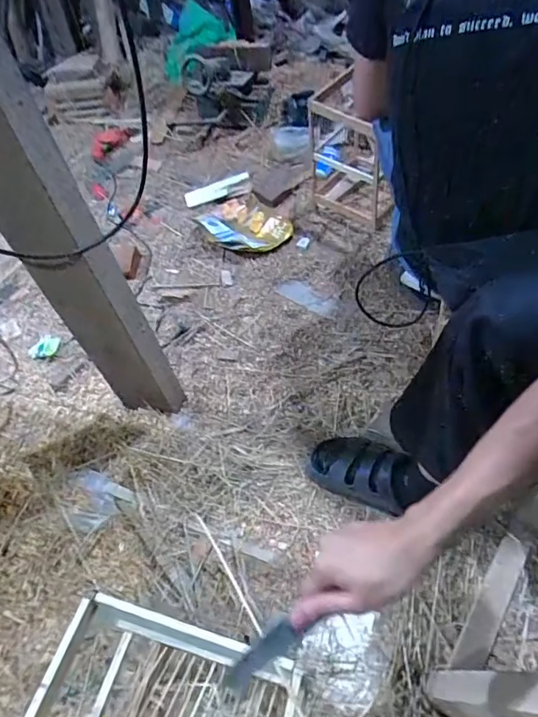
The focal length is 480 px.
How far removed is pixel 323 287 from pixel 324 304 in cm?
6.1

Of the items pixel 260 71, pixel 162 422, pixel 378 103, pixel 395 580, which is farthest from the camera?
pixel 260 71

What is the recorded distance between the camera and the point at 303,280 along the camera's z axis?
128.5cm

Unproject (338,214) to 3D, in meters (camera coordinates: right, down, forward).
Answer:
(0.204, -0.424, 1.397)

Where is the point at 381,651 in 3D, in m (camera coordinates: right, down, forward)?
(0.166, 0.434, 0.704)

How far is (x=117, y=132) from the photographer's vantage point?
1930mm

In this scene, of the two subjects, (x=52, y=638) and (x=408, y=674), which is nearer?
(x=408, y=674)

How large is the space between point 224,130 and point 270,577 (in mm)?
1461

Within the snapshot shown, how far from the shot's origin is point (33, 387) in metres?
1.11

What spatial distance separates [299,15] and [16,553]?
6.819ft

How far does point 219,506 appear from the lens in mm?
858

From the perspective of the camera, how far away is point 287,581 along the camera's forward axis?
785 mm

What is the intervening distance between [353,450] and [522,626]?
1.178ft

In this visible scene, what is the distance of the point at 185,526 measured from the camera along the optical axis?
83.9 cm

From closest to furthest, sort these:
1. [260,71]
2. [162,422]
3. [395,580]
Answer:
[395,580] → [162,422] → [260,71]

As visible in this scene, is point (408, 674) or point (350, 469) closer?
point (408, 674)

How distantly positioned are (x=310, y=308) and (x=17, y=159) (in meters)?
0.78

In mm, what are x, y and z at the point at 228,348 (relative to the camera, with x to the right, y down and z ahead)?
(-98, -24, 1142)

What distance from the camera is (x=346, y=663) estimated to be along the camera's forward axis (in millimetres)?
699

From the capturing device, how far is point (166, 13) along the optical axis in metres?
2.03

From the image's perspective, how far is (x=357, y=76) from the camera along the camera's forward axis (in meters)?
0.83

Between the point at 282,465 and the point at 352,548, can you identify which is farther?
the point at 282,465

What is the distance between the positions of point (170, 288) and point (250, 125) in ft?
2.30
